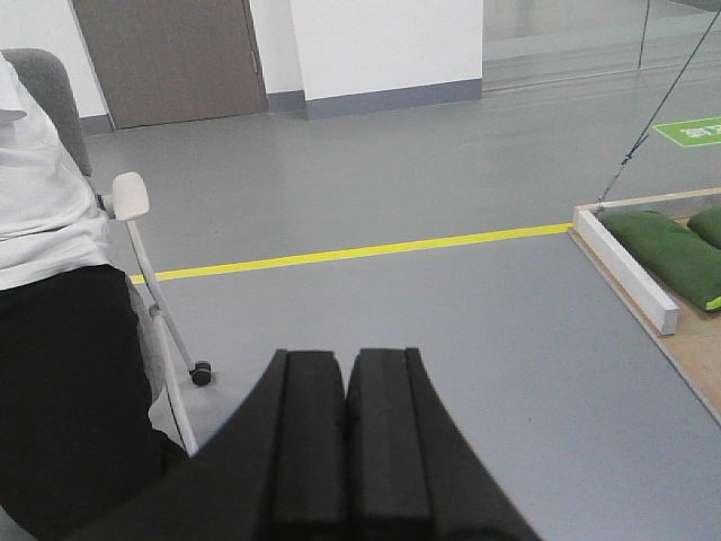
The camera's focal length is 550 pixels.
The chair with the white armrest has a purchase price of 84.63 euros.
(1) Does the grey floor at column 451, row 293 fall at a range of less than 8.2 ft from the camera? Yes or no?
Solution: Yes
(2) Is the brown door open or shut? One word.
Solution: Shut
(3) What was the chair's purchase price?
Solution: 84.63 euros
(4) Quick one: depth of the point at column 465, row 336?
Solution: 4.8 ft
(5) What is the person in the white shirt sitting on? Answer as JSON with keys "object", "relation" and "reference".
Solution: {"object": "person", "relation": "on", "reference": "chair"}
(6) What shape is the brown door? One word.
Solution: Rectangular
